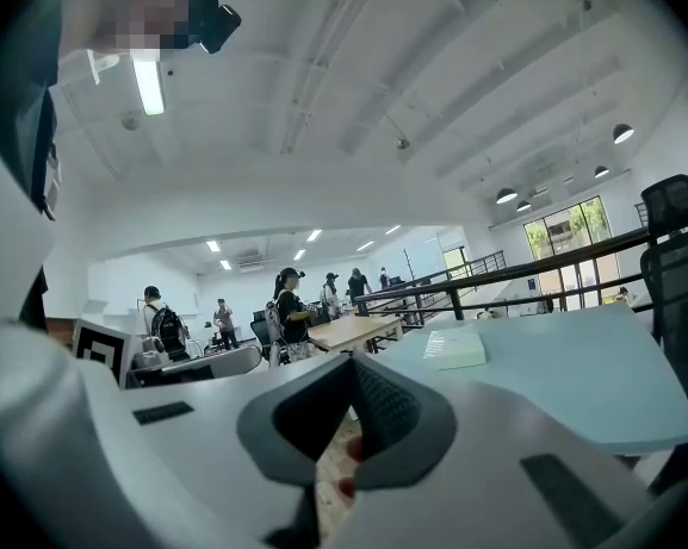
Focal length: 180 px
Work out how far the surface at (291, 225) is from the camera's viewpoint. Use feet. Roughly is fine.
8
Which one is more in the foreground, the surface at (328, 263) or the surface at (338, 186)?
surface at (338, 186)
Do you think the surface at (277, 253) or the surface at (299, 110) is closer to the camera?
surface at (299, 110)
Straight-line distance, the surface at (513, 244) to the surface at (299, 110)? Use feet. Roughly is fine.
24
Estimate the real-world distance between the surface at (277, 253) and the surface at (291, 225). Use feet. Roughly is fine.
13
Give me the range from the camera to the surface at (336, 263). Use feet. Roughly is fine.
19
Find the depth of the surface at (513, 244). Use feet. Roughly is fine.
16
